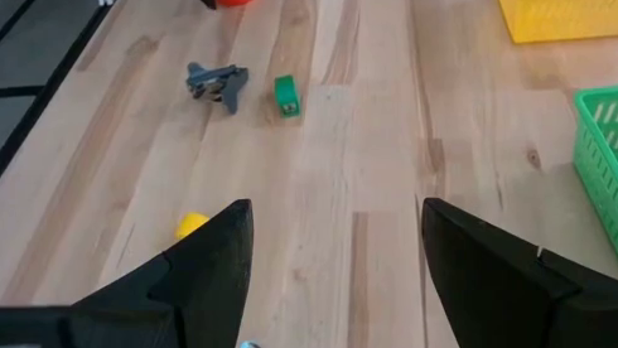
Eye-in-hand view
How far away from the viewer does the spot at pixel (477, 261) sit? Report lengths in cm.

8.5 cm

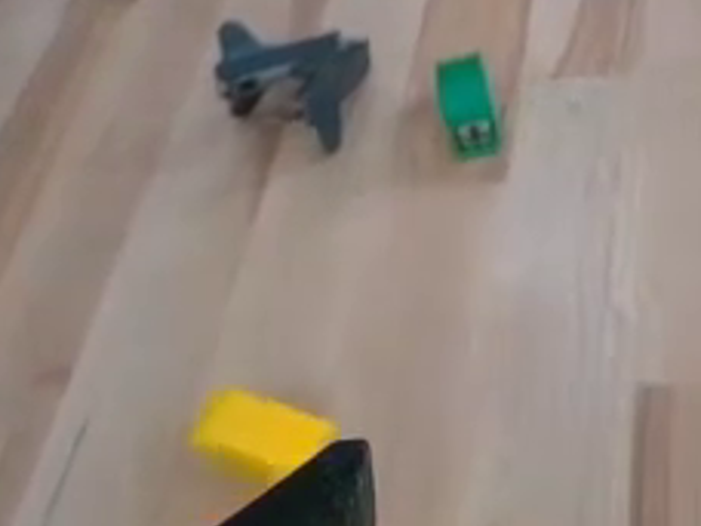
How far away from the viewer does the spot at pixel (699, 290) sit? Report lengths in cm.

28.1 cm

